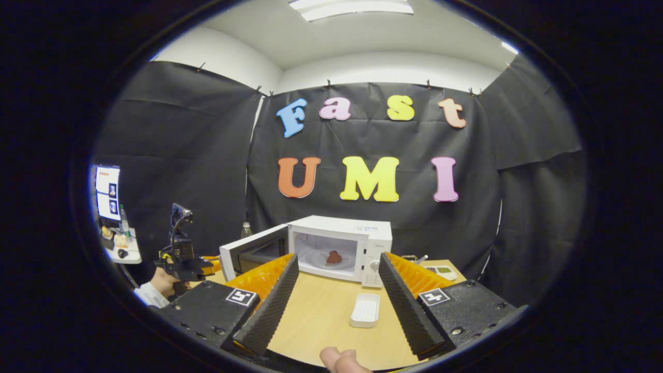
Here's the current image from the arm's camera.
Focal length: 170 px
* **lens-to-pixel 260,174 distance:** 1.185 m
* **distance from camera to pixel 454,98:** 0.845 m
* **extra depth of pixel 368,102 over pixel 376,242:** 0.556 m
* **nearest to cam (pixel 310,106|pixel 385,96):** Pixel 385,96
